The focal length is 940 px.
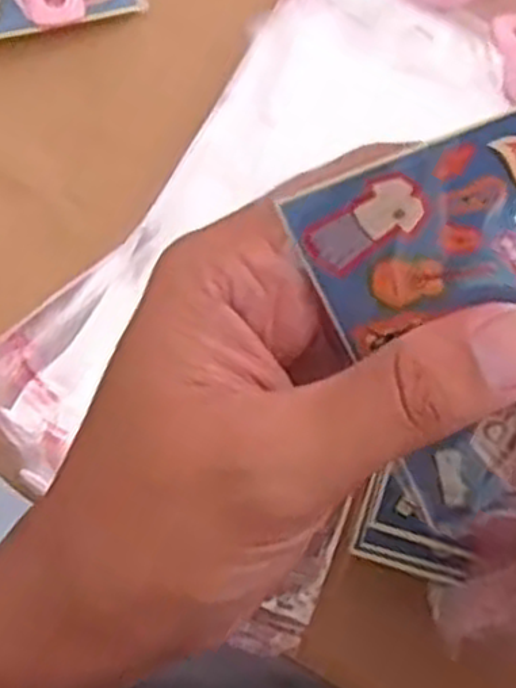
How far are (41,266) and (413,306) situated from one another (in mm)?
171

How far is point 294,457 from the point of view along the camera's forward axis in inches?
7.46

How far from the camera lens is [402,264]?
0.661 ft

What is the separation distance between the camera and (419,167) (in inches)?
7.45

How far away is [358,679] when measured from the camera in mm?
282

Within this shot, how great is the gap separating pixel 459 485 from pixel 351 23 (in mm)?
175

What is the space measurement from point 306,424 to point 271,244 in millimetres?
41

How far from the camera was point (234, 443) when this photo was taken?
19.2cm

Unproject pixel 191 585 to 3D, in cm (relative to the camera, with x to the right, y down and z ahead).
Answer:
(-1.3, 5.0, 20.1)

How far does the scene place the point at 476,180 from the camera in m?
0.188

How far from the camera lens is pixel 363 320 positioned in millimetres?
210

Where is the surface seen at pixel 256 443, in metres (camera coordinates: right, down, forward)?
(0.000, 0.020, 0.192)

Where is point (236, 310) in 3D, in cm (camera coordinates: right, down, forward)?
(-0.4, -0.7, 20.6)

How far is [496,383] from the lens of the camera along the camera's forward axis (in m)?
0.194

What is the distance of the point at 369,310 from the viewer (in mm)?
209
